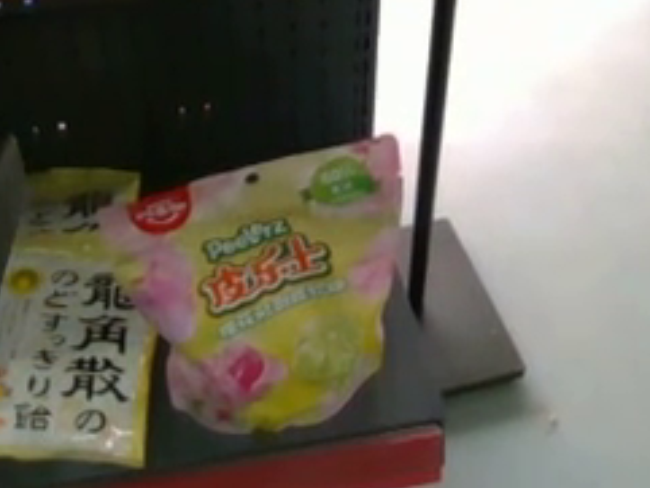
**What margin of depth does the surface at (295, 74) have over the surface at (222, 341)? No need to be exact. Answer in a sentence.**
Depth difference is 0.19 metres.

